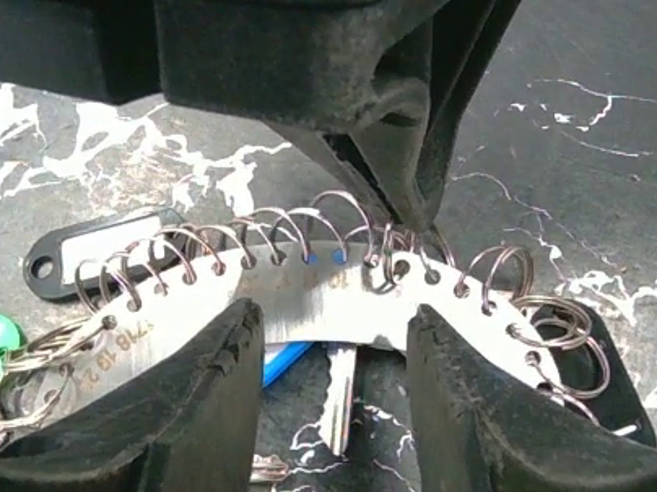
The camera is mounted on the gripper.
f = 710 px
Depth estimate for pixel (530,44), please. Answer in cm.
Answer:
22.3
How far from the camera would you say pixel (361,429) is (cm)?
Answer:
18.4
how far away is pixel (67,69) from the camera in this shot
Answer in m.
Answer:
0.075
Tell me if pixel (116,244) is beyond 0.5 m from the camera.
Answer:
no
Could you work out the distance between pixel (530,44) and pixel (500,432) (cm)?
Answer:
17.6
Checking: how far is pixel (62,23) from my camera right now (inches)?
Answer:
2.8
